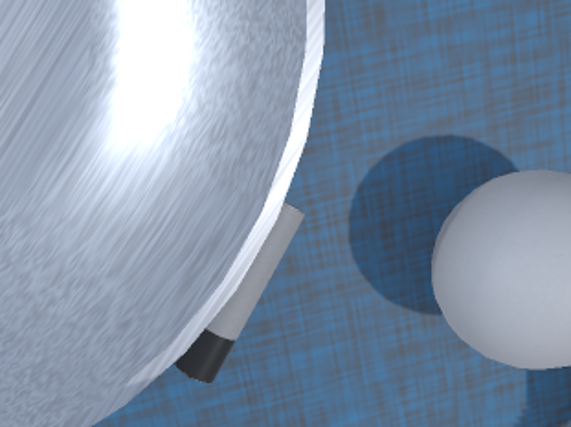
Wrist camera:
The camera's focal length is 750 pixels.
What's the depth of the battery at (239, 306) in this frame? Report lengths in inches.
6.4 in
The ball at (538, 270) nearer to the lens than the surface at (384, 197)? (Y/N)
Y
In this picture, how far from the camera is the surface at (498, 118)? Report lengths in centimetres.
18.0 cm
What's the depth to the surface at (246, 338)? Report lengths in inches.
6.9 in
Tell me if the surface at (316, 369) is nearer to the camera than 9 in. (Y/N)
Y
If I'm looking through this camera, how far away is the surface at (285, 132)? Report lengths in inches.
5.1 in
